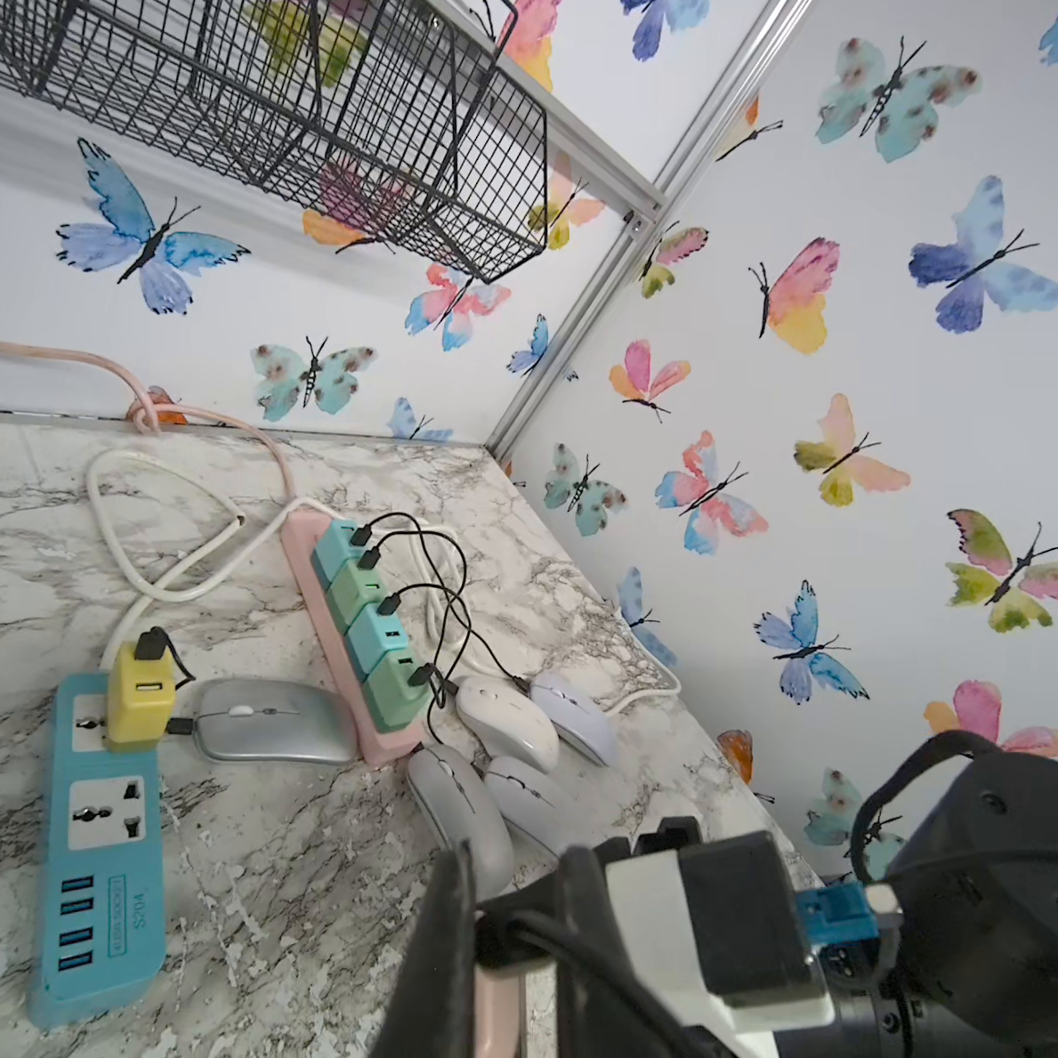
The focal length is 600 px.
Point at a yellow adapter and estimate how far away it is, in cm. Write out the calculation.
Location: (142, 677)
Opposite edges: (138, 751), (146, 631)
Span in pixels = √((146 - 138)² + (751 - 631)²) = 120 px
Actual span ≈ 6.4 cm
Depth = focal length · actual span / span in pixels = 600 · 6.4 / 120 = 32.0 cm
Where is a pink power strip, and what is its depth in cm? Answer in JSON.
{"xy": [385, 748], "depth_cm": 44.2}
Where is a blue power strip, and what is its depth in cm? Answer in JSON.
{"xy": [100, 877], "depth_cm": 29.2}
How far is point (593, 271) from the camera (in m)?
0.859
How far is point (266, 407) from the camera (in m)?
0.668
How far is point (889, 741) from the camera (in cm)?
69.4
